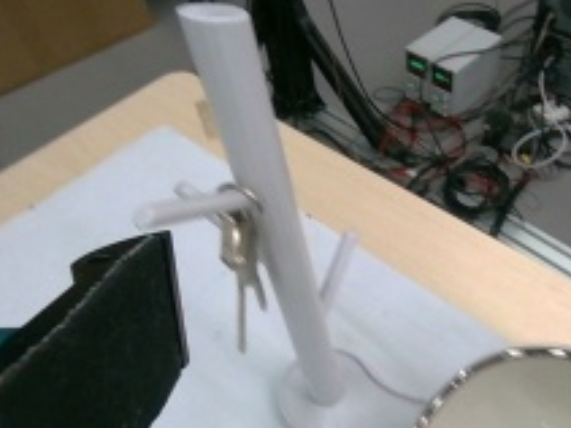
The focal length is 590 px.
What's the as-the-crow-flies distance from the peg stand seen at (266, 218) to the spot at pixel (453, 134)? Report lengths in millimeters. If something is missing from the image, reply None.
The distance is about 1326 millimetres.
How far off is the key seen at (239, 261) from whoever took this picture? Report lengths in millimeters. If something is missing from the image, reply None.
Roughly 233 millimetres from the viewpoint.
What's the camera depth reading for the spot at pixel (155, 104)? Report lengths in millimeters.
The spot at pixel (155, 104) sits about 649 millimetres away.
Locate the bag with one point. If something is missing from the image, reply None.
None
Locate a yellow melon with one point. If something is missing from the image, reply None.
None
